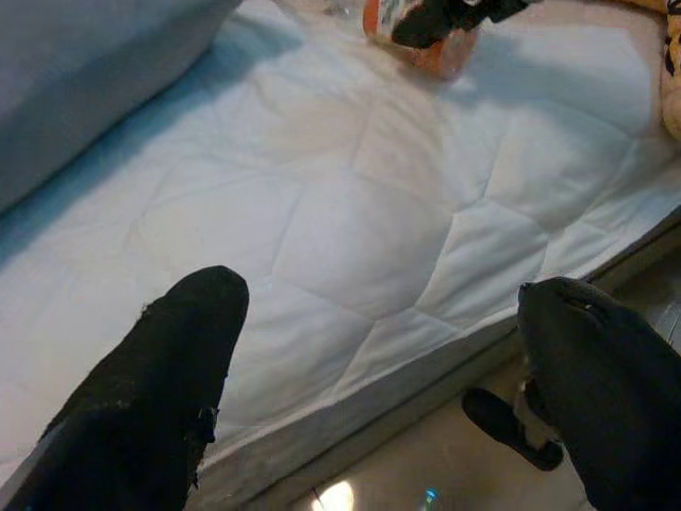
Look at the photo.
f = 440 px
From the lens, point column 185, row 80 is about 39 centimeters away.
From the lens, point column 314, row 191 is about 34 centimeters away.
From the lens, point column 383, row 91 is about 38 centimeters away.
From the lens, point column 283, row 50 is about 41 centimeters away.
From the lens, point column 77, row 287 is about 30 centimeters away.
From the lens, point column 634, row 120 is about 39 centimeters away.
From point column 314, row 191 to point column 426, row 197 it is 9 centimeters.
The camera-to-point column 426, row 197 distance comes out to 34 centimeters.
